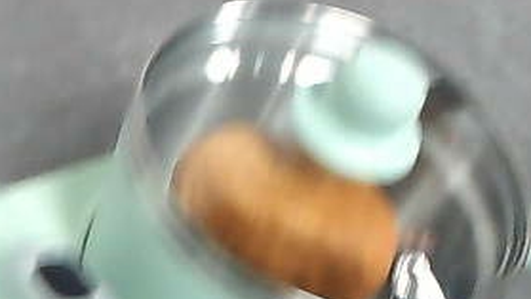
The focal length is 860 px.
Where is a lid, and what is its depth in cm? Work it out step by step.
Position in the image: (324, 170)
Endpoints: (158, 53), (499, 297)
Size in pixels = sqrt((499 - 158)**2 + (297 - 53)**2) = 419 px
Actual size ~ 15.5 cm
Depth = focal length * actual size / size in pixels = 860 * 15.5 / 419 = 31.8 cm
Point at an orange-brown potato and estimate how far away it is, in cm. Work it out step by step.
Position in the image: (314, 231)
Endpoints: (179, 161), (391, 266)
Size in pixels = sqrt((391 - 179)**2 + (266 - 161)**2) = 237 px
Actual size ~ 8.9 cm
Depth = focal length * actual size / size in pixels = 860 * 8.9 / 237 = 32.3 cm
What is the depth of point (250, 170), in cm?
32.6
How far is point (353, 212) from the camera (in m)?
0.324
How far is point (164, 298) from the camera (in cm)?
30.3
